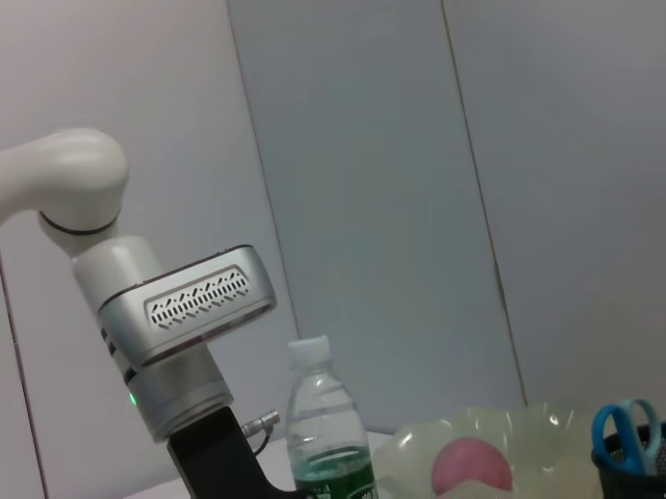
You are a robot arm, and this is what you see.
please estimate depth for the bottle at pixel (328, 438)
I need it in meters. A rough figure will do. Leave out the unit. 0.46
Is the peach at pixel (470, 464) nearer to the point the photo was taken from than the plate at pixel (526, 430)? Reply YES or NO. YES
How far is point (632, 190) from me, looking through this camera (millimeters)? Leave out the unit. 535
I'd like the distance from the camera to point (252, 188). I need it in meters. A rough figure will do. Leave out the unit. 0.98
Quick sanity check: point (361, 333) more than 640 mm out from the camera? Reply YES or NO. YES
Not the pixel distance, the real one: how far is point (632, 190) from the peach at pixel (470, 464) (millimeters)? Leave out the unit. 266
